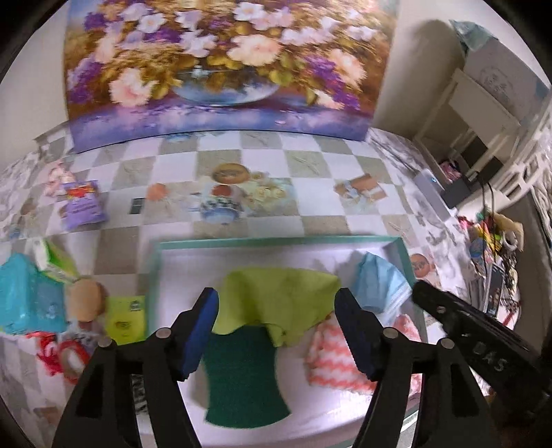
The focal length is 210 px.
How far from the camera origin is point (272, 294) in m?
0.187

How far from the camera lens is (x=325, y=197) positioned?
0.939 ft

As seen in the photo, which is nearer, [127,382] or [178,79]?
[127,382]

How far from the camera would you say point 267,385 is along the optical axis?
145 mm

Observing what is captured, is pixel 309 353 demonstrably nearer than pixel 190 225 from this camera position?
Yes

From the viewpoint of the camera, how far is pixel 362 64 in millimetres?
254

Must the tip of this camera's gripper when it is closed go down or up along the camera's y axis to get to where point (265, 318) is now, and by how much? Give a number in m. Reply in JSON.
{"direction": "down", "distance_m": 0.033}

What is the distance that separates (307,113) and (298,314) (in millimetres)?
319

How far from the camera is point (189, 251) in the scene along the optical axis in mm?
206

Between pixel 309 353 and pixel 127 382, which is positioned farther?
pixel 309 353

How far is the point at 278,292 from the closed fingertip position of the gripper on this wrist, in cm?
6.3

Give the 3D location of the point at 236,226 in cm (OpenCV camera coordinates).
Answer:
(-4.5, -1.2, 24.3)

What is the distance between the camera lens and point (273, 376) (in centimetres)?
15.0

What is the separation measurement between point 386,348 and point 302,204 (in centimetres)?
22.3

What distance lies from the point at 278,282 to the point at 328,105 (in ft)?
1.026

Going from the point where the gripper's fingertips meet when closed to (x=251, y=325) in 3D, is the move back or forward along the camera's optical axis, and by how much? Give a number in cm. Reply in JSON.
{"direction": "forward", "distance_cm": 3.5}

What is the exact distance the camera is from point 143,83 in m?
0.215

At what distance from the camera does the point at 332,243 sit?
23.5 cm

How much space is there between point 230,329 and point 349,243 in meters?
0.165

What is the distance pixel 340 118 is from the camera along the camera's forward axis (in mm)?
335

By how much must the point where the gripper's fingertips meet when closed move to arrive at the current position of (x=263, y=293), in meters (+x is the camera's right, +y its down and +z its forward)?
(-0.010, 0.016, 0.052)

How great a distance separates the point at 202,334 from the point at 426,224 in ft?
1.272

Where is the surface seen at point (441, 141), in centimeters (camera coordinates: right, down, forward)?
(56.0, -32.1, 49.4)

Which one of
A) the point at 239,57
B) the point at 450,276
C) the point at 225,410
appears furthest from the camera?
the point at 450,276

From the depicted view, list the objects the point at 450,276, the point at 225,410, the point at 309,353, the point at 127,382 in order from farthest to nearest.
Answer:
the point at 450,276 > the point at 309,353 > the point at 225,410 > the point at 127,382

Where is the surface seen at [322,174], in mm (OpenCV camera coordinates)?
(71, -94, 305)
